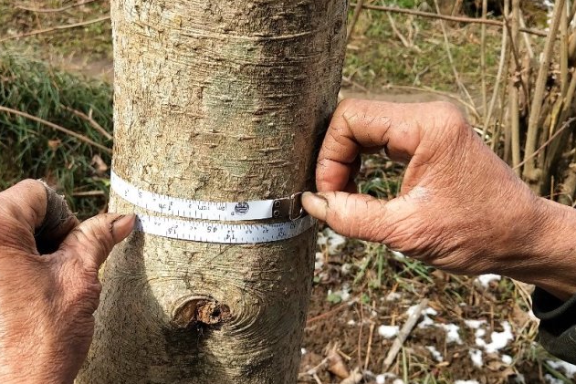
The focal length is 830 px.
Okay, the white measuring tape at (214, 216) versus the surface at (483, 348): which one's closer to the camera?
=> white measuring tape at (214, 216)
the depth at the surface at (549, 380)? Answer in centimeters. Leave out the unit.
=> 104.0
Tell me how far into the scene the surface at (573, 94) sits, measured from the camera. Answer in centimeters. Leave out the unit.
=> 108.9
